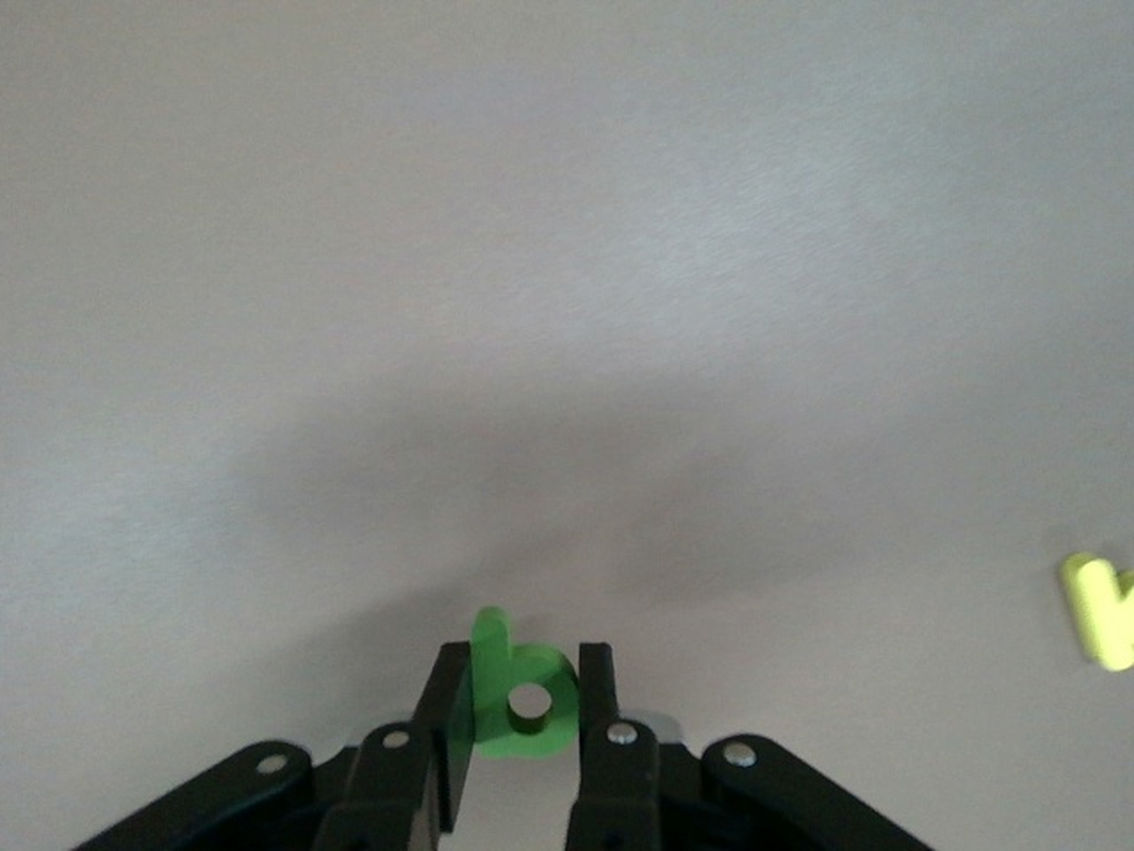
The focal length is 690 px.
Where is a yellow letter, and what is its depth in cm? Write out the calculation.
Location: (1102, 612)
Opposite edges: (1095, 555), (1095, 662)
Size in the image = 662 - 555 = 107 px
Actual size ~ 3.2 cm
Distance = focal length * actual size / size in the image = 690 * 3.2 / 107 = 20.6 cm
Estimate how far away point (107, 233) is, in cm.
20.5
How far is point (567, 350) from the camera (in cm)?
20.2
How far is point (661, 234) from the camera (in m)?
0.196
